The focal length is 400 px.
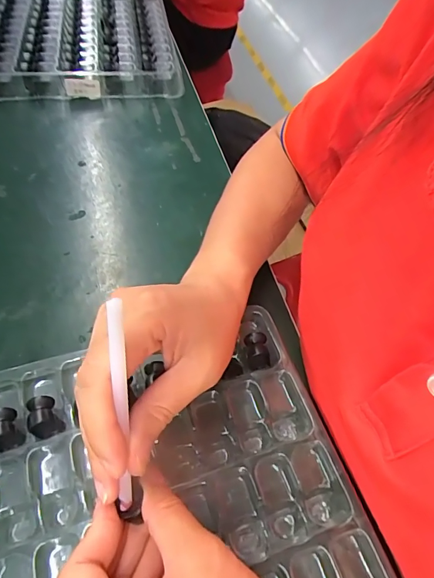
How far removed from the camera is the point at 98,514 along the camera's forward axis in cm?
19.1

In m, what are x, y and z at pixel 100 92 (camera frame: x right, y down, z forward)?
(-0.150, -0.252, 0.502)

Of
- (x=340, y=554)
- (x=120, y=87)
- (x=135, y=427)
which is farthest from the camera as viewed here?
(x=120, y=87)

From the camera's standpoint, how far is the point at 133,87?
0.51m

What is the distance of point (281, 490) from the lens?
9.74 inches

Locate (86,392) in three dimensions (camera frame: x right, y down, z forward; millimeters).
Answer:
(-55, 43, 171)

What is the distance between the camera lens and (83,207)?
38.9 centimetres

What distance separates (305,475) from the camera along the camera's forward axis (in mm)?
253

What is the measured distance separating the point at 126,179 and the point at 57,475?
28.3cm

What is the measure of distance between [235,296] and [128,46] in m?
0.46

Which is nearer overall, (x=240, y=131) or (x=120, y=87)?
(x=120, y=87)

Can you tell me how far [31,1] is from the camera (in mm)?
598

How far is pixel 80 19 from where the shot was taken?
57.1cm

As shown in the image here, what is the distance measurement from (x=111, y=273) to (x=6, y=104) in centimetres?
31.2

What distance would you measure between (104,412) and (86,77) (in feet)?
1.50

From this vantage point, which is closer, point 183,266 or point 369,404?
point 369,404

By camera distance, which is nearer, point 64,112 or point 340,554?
point 340,554

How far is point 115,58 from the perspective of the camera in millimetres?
506

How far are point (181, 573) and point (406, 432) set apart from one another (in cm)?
11.2

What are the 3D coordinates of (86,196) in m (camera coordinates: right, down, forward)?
(-0.131, -0.093, 0.397)

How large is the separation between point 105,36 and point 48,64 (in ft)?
0.35

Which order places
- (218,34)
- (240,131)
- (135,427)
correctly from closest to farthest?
(135,427) → (240,131) → (218,34)

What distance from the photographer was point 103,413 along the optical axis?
172 millimetres
